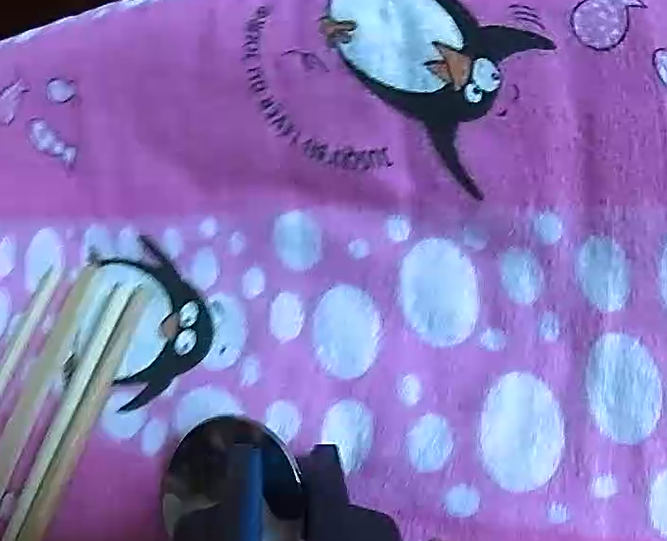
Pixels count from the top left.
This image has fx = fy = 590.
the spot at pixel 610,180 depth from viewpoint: 4.6 inches
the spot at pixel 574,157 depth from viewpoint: 4.8 inches
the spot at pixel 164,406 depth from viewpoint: 5.5 inches
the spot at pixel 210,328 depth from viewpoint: 5.8 inches
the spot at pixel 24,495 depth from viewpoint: 5.2 inches
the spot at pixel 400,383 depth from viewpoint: 5.0 inches
